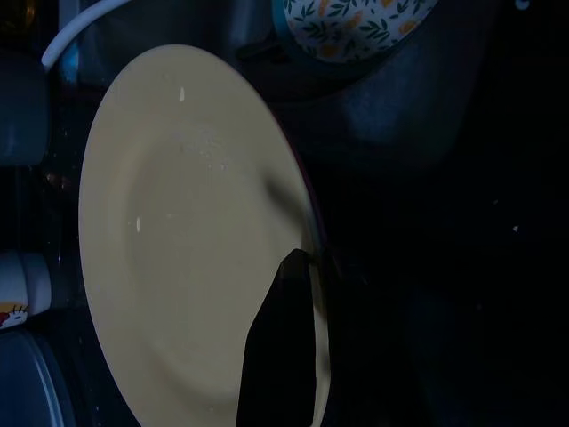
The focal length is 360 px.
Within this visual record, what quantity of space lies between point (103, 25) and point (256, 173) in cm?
33.7

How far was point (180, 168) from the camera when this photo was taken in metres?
0.18

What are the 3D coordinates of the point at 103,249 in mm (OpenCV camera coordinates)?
(-115, 22, 228)

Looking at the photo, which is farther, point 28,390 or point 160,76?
point 28,390

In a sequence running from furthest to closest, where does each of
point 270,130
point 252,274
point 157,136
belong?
point 157,136 → point 252,274 → point 270,130

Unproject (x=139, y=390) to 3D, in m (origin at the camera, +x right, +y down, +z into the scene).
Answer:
(-0.081, 0.097, 0.199)

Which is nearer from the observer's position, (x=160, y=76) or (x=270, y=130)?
(x=270, y=130)

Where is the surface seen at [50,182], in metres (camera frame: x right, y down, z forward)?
(-0.254, -0.033, 0.389)

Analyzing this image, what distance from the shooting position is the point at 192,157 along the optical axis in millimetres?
172

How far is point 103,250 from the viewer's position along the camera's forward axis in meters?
0.23

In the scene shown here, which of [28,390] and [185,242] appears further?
[28,390]

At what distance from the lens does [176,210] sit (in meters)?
0.19

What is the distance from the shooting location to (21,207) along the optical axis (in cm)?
45.9

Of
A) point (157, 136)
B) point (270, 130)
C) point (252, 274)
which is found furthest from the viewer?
point (157, 136)

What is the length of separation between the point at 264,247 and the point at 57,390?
0.39 m

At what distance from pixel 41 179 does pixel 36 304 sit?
5.50 inches

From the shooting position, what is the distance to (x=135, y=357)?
0.21 meters

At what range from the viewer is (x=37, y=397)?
1.281 feet

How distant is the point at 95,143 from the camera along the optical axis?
20.7cm

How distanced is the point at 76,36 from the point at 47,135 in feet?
0.34

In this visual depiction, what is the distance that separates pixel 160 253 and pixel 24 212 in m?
0.36

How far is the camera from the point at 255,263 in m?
0.15

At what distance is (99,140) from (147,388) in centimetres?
14.0
